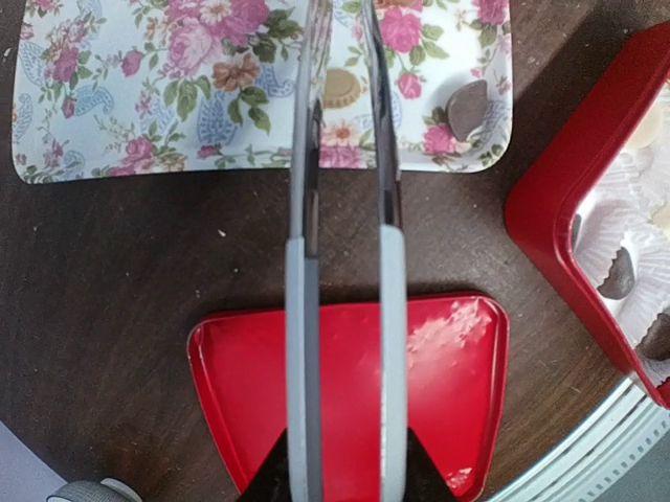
Which gripper side, right or left, should face the red lid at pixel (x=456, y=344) for a sideways push, as the camera sees it?

Right.

Would packing the red lid away shrink the tally of items left of the gripper in the camera's view?

No.

If a spotlight crossed the photo starting at the right edge, would it light the flowered tray at pixel (x=133, y=86) after or before lighting the centre?

After.

Is the red box at pixel (x=542, y=204)'s pixel x-coordinate less than half the image width?

No.

